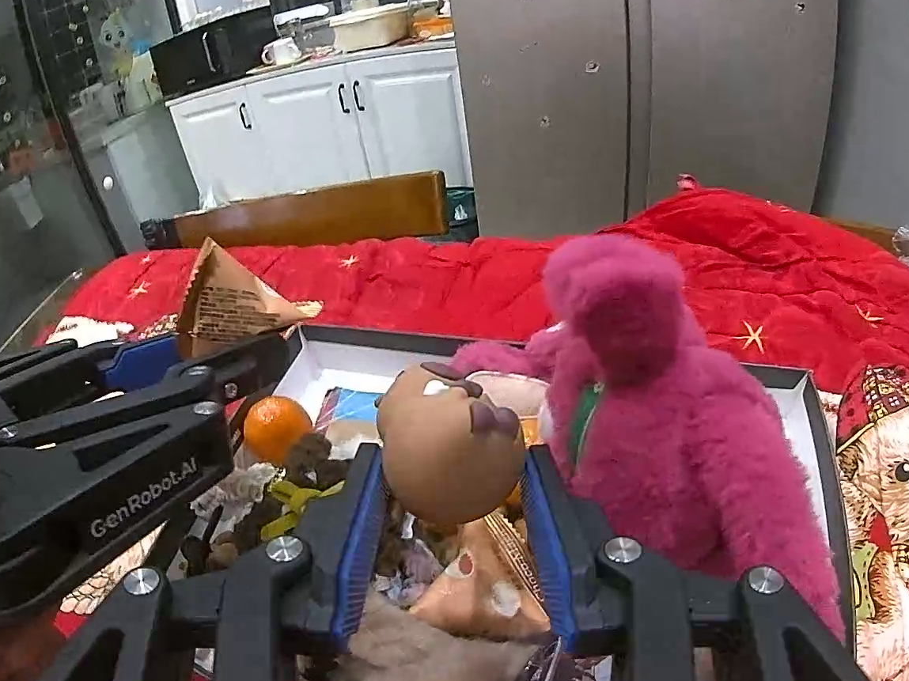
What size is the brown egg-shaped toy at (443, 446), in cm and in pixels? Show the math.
Real size ≈ 3.2 cm
Edges: (401, 502), (484, 394)
Size in the image = √((484 - 401)² + (502 - 394)²) = 136 px
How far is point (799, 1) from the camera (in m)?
0.659
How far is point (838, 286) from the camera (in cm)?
29.6
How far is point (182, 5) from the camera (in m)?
1.621
